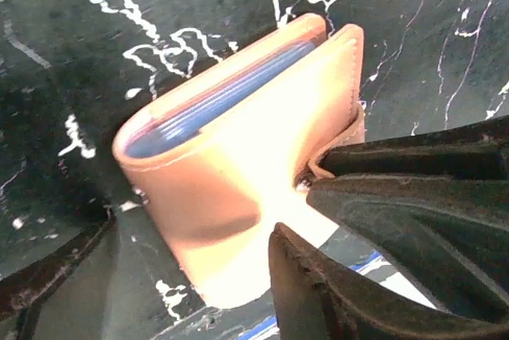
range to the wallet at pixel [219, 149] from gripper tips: 3.8 cm.
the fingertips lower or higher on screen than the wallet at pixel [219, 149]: Lower.
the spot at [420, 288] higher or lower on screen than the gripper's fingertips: Lower.
